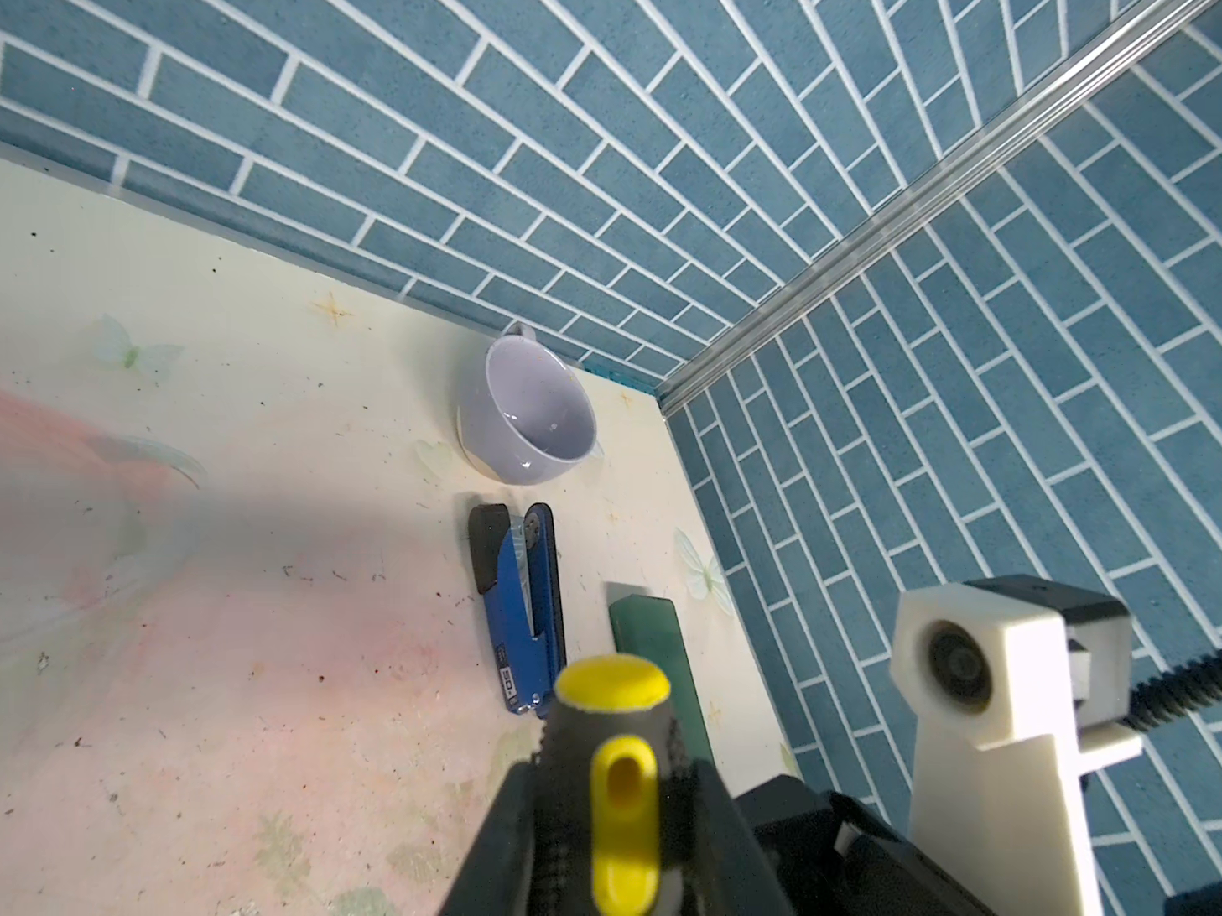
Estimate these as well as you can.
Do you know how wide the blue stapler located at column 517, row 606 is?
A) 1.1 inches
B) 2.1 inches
B) 2.1 inches
